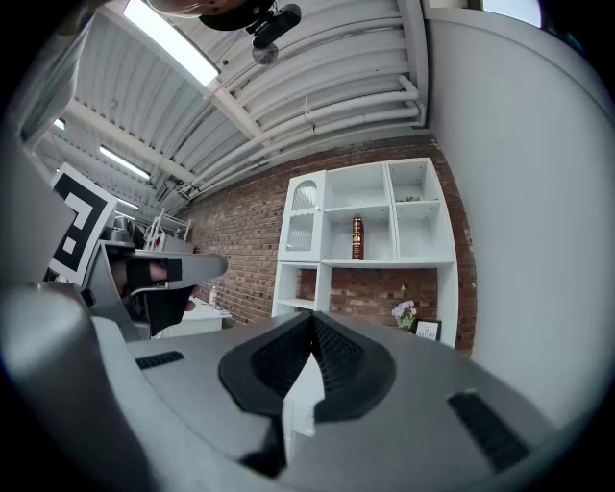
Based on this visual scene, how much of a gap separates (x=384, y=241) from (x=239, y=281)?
1480 mm

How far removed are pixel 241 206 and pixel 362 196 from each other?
1.60 meters

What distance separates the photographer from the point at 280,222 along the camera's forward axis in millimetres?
1462

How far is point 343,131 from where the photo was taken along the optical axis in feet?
4.01

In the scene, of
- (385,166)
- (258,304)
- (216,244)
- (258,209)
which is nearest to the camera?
(385,166)

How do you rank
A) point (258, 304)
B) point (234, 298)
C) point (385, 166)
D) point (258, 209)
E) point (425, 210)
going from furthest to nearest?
point (258, 209) > point (234, 298) > point (258, 304) > point (385, 166) > point (425, 210)

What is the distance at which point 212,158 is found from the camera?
2066 millimetres

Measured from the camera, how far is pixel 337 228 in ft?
3.57

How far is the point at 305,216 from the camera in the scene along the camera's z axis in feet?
3.08

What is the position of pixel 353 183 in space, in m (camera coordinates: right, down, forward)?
(0.325, -0.453, 1.021)

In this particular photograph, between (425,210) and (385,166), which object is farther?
(385,166)

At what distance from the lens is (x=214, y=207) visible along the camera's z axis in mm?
2314

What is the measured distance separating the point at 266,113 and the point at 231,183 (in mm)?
1343

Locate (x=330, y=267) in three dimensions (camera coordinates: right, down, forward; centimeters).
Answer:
(13.8, 16.6, 97.6)

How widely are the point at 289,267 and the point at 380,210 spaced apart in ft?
2.29

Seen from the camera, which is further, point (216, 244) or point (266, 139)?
point (216, 244)

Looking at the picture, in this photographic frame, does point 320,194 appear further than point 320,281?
Yes

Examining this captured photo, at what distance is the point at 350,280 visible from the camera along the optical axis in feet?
3.31

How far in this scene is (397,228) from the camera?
26.89 inches

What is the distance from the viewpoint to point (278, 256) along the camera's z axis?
37.00 inches

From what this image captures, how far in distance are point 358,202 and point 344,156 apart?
0.66 meters

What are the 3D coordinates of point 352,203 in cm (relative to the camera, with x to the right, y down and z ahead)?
(32.6, -30.9, 107.2)

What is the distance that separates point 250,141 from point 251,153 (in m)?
0.26
